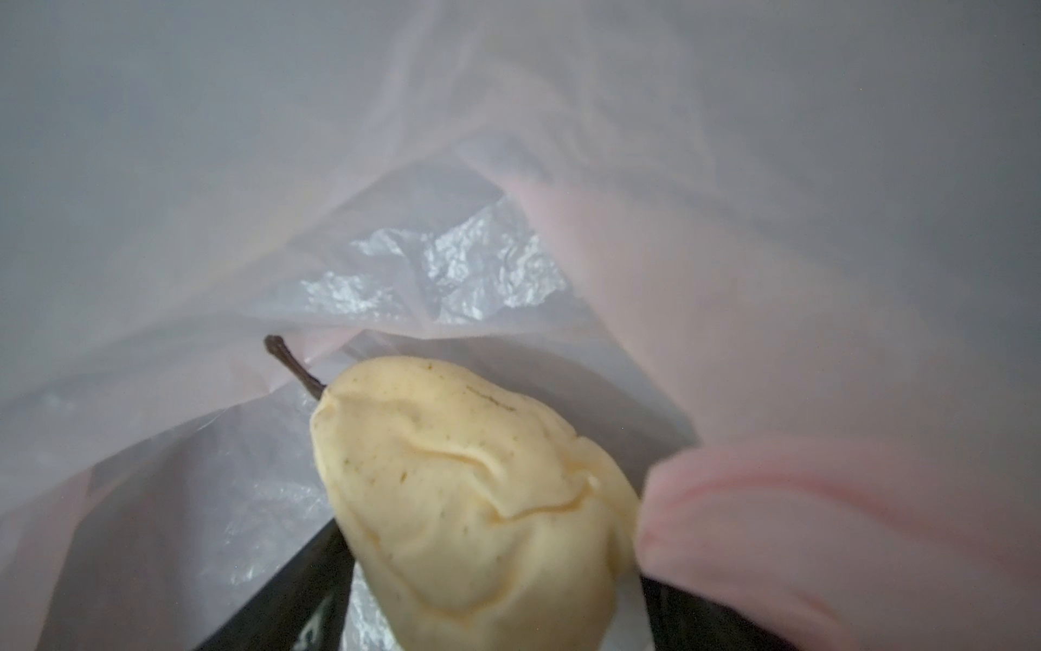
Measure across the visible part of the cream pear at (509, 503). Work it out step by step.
Physical size ≈ 7.3 cm
Edges: (331, 503), (638, 503)
Size in pixels = 638 - 331 = 307 px
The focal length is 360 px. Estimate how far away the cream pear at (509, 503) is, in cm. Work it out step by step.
Distance from the camera = focal length · physical size / size in pixels = 360 · 7.3 / 307 = 8.6 cm
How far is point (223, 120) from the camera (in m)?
0.177
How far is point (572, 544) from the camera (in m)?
0.077
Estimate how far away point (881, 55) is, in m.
0.154
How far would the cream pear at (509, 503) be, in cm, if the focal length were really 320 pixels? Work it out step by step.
Distance from the camera = focal length · physical size / size in pixels = 320 · 7.3 / 307 = 7.6 cm
